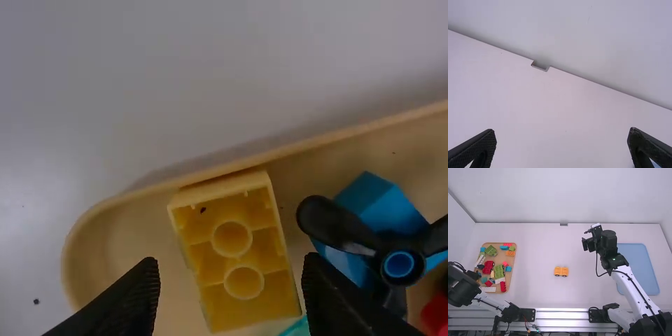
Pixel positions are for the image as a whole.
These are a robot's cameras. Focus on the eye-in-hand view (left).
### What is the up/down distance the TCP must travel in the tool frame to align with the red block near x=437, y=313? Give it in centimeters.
2.6cm down

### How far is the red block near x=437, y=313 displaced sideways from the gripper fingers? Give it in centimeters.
8.2cm to the right

